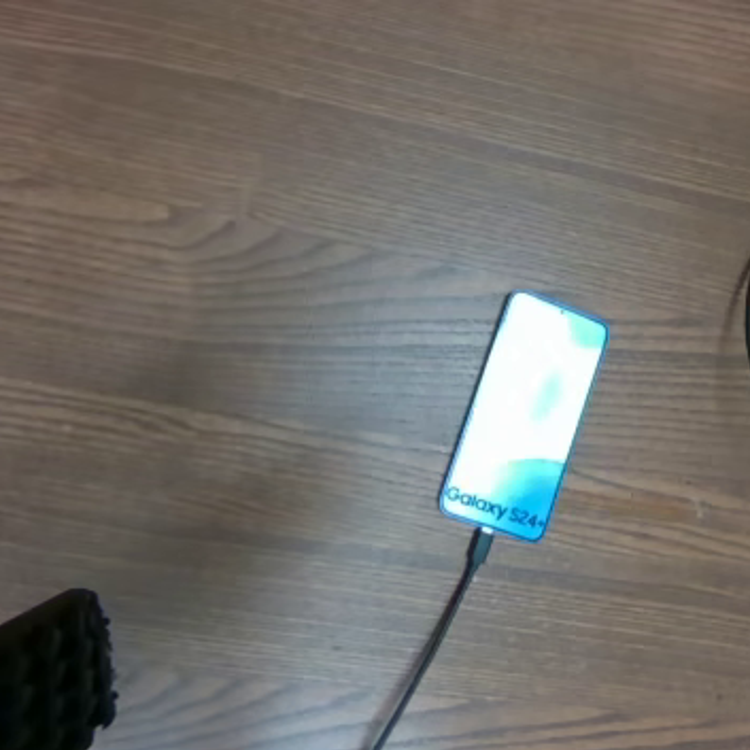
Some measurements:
[request] For this image, determine the depth of the phone. A rough figure will do. Tell me briefly.
[reply] Its depth is about 18 in.
[request] Do we move right or left to line up with the phone? Tell me briefly.
[reply] The answer is right.
